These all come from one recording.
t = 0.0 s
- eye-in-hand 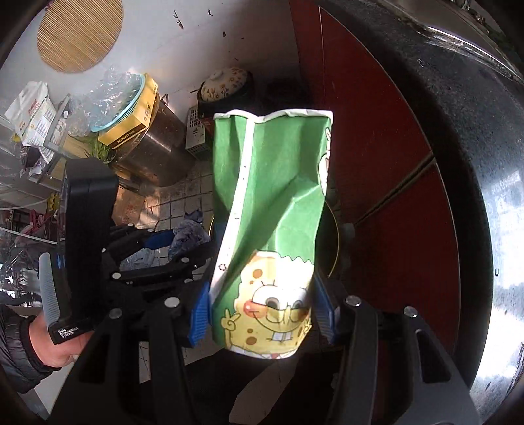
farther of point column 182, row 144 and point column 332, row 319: Point column 182, row 144.
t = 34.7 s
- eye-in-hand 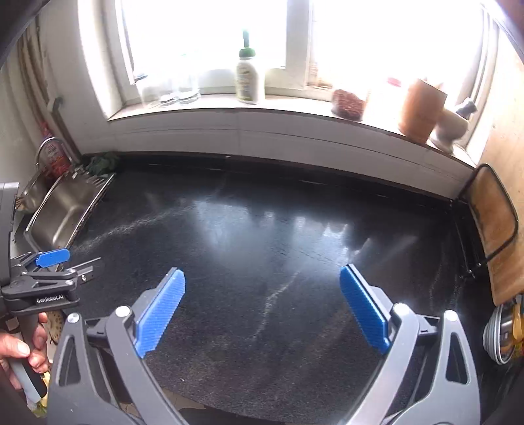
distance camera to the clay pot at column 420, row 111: 0.275 meters.
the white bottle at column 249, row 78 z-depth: 0.342 meters.
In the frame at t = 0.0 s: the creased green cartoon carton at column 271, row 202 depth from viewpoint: 0.091 meters.
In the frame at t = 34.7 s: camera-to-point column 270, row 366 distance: 0.250 meters.
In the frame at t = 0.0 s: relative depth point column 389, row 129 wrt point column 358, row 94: -0.062 meters.
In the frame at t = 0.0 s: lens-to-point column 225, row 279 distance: 0.087 meters.
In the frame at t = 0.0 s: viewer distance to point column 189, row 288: 0.080 meters.
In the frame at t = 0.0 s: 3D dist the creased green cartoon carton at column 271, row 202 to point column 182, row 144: 0.980 meters.
